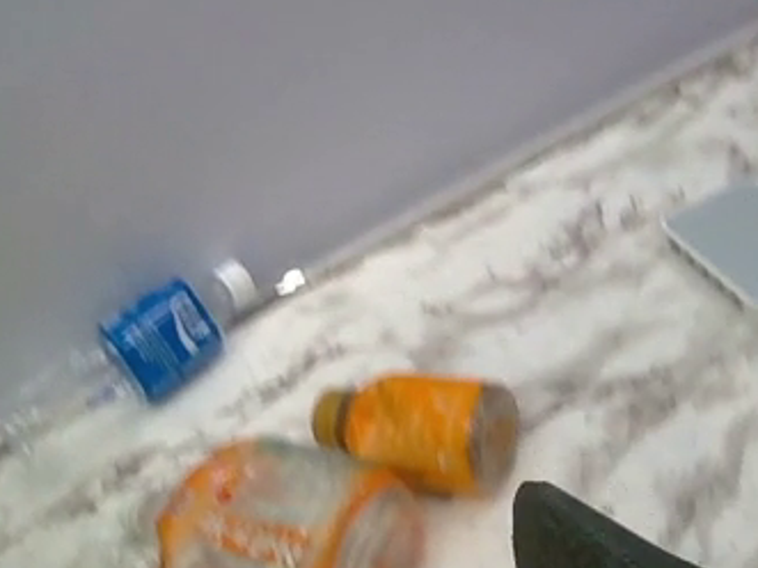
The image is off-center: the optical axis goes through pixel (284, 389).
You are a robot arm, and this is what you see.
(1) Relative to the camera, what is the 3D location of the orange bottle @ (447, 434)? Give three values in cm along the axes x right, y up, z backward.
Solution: (8.9, -2.4, -48.9)
